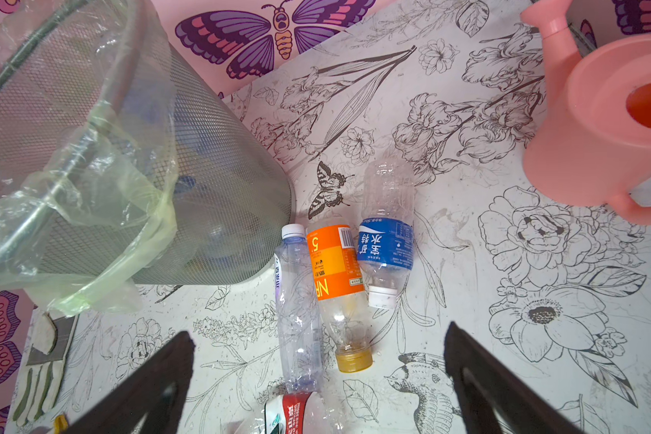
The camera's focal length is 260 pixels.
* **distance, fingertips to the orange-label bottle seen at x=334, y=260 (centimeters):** 21
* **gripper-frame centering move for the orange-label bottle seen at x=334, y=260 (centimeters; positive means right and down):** 2, 11
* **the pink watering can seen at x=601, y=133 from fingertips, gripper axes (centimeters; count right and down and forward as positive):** 21, -4, 13
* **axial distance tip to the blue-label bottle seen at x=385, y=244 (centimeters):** 17
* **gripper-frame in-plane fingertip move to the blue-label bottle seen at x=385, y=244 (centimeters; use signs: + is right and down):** 7, 8
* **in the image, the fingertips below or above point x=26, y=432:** above
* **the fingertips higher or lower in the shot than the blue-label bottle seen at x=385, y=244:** lower
